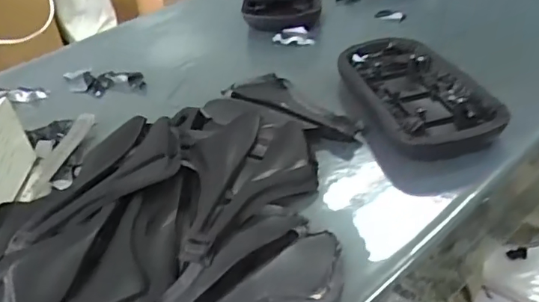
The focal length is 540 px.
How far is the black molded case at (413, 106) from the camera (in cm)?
76.1
